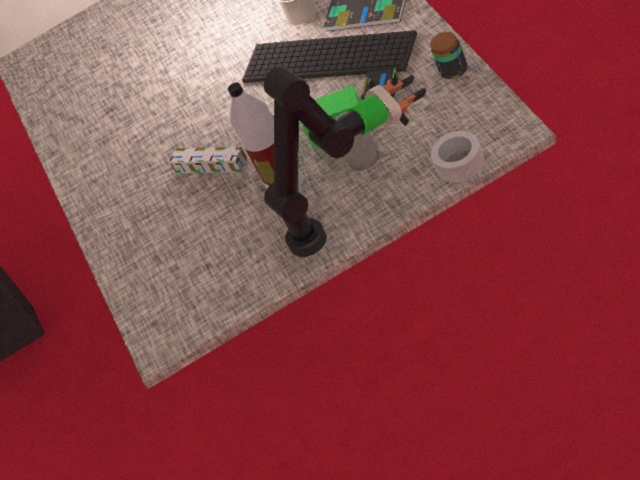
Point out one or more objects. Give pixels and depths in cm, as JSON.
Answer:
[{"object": "jar", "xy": [448, 55], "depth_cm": 325.4}, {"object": "box", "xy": [208, 160], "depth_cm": 336.2}]

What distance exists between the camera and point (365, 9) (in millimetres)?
3568

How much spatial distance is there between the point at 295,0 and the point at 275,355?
3.069 feet

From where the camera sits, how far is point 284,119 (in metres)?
2.90

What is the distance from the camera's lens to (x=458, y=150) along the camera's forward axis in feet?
10.33

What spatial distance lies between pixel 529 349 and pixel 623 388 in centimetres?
26.9

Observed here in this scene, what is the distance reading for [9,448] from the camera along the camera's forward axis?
3923mm

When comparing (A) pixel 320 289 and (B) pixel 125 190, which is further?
(A) pixel 320 289

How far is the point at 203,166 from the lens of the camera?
3.38 m

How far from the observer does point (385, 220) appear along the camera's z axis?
3.10 meters

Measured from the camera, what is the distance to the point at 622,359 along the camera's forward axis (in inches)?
134.80

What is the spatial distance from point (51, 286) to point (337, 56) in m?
1.31

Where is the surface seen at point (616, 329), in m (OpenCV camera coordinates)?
(0.722, 0.218, 3.486)

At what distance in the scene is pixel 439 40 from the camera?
3268 mm

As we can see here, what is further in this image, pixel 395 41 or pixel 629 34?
pixel 629 34

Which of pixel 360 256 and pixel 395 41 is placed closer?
pixel 360 256

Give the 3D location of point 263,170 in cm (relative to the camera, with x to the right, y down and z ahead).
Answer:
(-12.6, -15.5, 319.4)

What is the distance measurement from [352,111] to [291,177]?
18.8 centimetres
